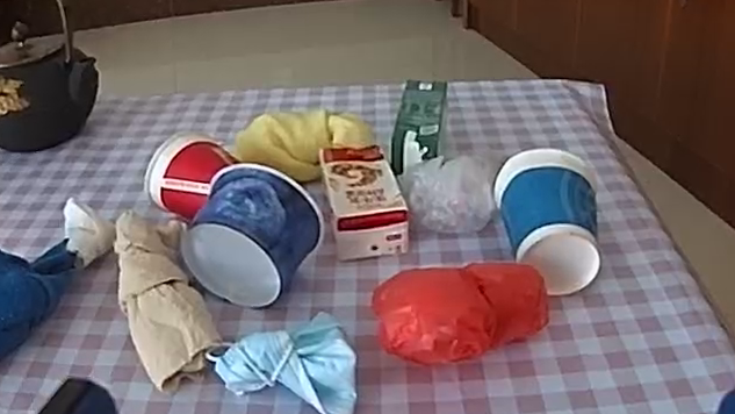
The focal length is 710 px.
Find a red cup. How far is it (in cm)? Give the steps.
Location: (181, 170)
Endpoints: (159, 206), (208, 138)
Size in the image = √((208 − 159)² + (206 − 138)²) = 84 px
Physical size ≈ 6.3 cm
Distance = focal length × physical size ÷ size in the image = 710 × 6.3 ÷ 84 = 53.2 cm
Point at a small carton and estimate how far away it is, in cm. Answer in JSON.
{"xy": [368, 212], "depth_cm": 48.1}
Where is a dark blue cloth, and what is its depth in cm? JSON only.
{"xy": [7, 295], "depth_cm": 38.8}
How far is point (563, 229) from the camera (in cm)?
42.8
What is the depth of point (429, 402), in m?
0.37
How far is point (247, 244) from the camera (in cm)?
41.0
